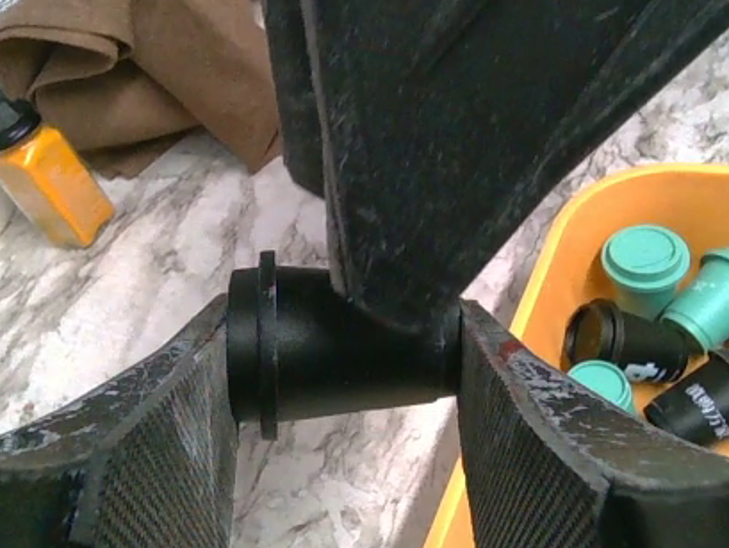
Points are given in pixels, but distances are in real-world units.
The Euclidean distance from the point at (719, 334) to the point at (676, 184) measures 2.7 inches.
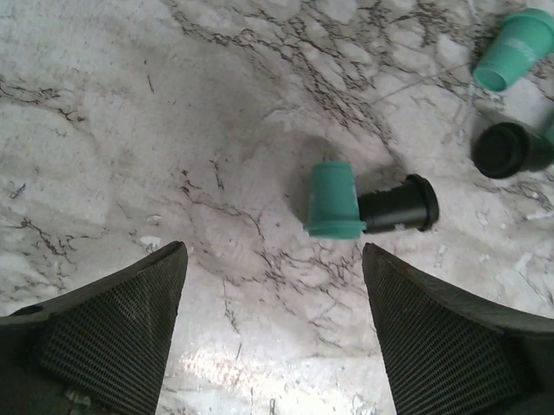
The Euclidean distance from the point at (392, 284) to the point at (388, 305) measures 0.4 inches.
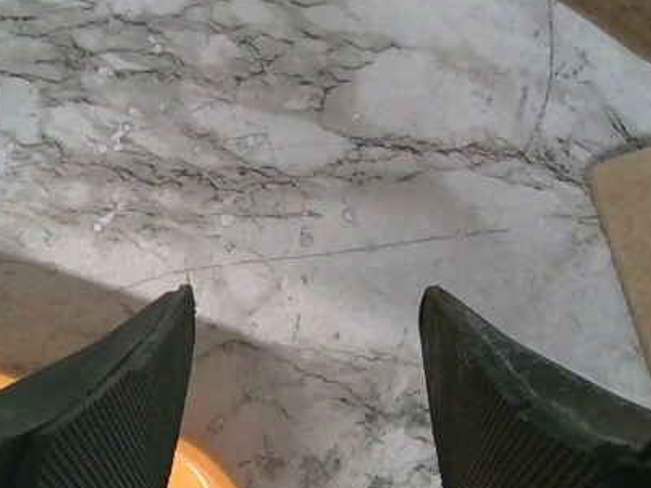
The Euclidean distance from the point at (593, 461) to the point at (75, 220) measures 10.3 inches.
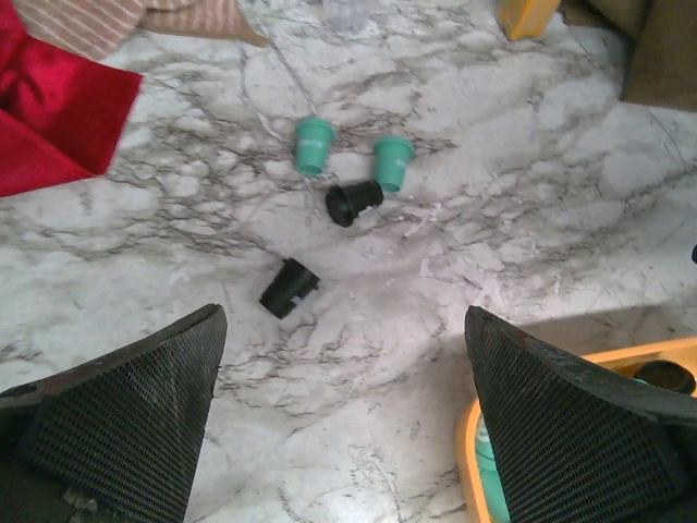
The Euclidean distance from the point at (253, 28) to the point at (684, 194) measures 18.2 inches.
